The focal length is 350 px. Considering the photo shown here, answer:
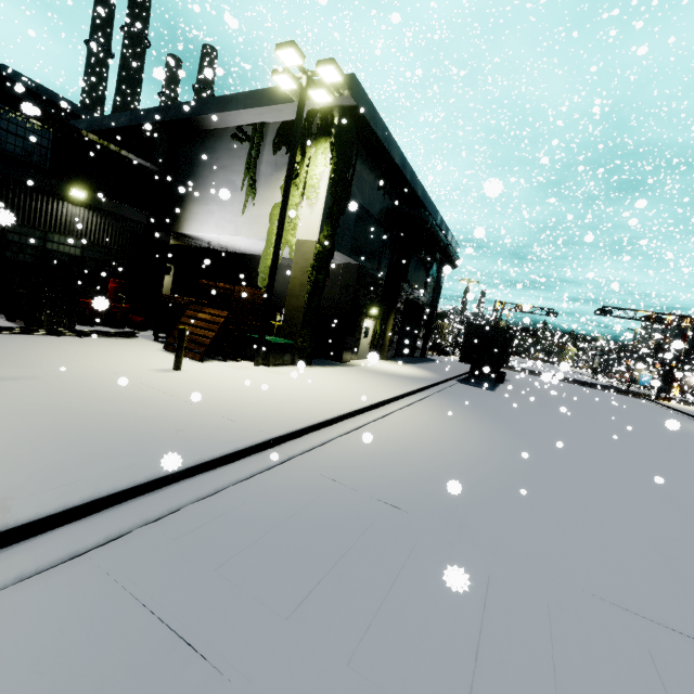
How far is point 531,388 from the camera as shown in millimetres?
25328

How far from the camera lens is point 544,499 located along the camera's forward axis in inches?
243

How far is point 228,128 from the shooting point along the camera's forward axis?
16156 mm

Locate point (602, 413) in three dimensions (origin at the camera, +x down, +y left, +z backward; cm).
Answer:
(367, -1405, -1909)

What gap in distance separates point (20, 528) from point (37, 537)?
17cm

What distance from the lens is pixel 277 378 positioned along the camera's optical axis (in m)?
10.7

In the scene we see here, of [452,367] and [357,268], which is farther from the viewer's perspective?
[452,367]

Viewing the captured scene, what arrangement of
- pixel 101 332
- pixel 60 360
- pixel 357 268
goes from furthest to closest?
1. pixel 357 268
2. pixel 101 332
3. pixel 60 360

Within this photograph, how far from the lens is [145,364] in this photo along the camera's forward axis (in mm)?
9305

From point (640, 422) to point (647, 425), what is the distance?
2.22 feet

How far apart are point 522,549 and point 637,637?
1261 millimetres

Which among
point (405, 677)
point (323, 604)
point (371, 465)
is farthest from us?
point (371, 465)

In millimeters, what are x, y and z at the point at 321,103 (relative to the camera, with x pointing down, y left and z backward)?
(-9098, 952, -12969)

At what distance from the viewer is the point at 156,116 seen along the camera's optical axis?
9820 millimetres

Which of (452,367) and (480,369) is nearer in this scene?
(480,369)

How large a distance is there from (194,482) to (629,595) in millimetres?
5286

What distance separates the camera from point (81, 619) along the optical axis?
2.50 m

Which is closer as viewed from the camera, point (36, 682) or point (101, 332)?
point (36, 682)

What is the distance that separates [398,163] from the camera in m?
16.7

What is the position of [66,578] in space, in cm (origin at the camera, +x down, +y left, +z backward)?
(187, 227, -281)

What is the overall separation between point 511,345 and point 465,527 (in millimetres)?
24998

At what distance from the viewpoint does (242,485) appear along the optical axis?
4711 mm

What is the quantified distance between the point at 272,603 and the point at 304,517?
1313 millimetres
